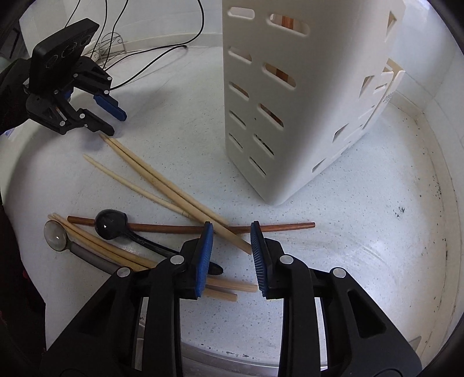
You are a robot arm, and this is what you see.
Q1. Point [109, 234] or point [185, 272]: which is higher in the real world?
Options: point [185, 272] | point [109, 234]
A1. point [185, 272]

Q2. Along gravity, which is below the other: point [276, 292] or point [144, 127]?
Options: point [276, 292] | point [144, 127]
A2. point [144, 127]

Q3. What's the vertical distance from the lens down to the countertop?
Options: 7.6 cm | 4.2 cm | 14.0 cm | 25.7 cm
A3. 14.0 cm

